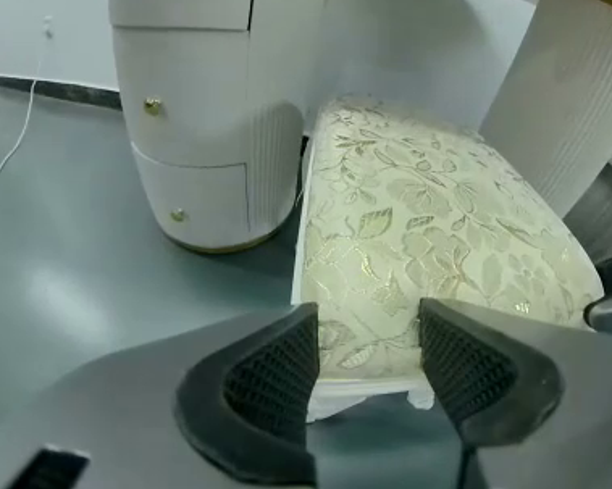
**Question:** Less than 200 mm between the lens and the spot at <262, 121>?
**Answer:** no

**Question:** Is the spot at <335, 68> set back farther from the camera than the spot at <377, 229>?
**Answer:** yes

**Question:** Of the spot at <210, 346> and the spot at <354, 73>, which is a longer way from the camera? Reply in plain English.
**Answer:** It's the spot at <354, 73>.

